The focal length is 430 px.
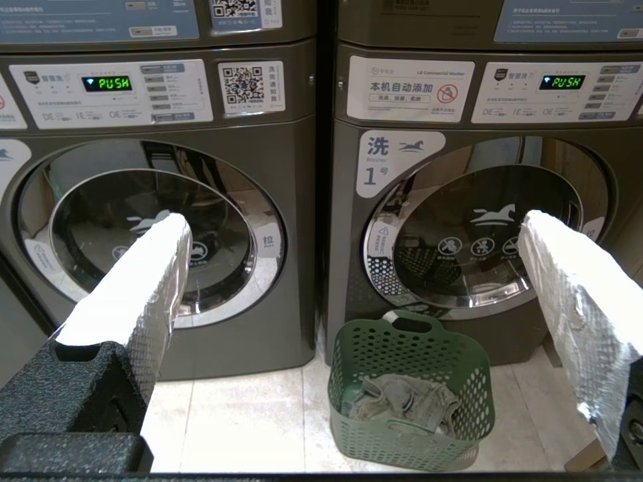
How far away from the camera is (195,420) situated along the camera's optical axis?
4.068 feet

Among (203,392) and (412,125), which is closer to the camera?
(412,125)

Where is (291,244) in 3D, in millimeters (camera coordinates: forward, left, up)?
(968, 70, -6)

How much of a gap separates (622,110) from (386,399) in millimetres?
863

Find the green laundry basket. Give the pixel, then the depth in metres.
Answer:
[406, 355], 1.184 metres

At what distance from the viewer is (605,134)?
774 millimetres

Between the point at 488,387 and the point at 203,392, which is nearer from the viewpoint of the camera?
the point at 488,387

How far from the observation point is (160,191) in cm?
82.8

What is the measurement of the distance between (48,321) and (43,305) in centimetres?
15.8

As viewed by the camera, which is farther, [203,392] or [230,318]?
[203,392]

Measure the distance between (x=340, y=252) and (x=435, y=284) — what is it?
0.248 meters

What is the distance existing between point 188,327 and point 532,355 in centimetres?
107.1

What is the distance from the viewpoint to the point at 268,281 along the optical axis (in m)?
1.034

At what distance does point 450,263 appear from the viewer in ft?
3.294

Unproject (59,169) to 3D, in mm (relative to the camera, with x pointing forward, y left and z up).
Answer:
(759, 459, 126)

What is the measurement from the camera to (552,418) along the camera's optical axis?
129.8 cm

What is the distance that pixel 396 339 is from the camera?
1154mm

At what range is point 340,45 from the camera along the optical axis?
664mm
